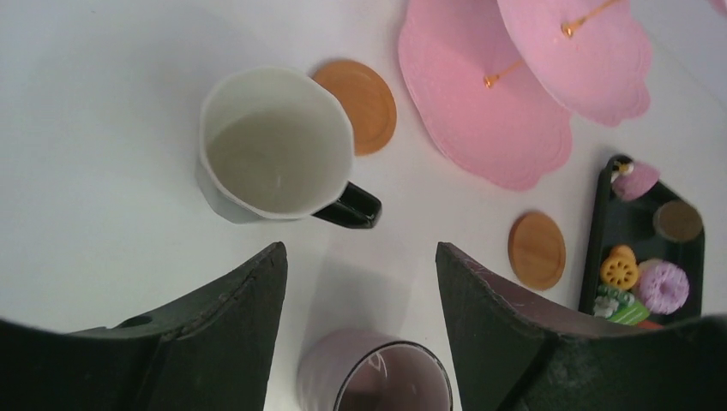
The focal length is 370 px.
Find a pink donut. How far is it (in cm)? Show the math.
Pixel: (662, 288)
Edge pixels: (648, 267), (678, 308)
Size in the image = sqrt((678 - 648)**2 + (308 - 267)**2) = 51 px
Real size ~ 6.3 cm
Depth = focal length * real size / size in the image = 370 * 6.3 / 51 = 45.7 cm
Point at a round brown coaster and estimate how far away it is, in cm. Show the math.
Pixel: (351, 81)
Edge pixels: (338, 61), (385, 144)
Size in the image = sqrt((385 - 338)**2 + (144 - 61)**2) = 95 px
Real size ~ 8.7 cm
Depth = focal length * real size / size in the image = 370 * 8.7 / 95 = 33.9 cm
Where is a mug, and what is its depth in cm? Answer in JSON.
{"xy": [377, 378], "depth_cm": 30.9}
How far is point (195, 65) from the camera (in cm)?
28.5
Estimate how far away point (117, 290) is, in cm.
24.3
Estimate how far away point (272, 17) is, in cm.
31.8
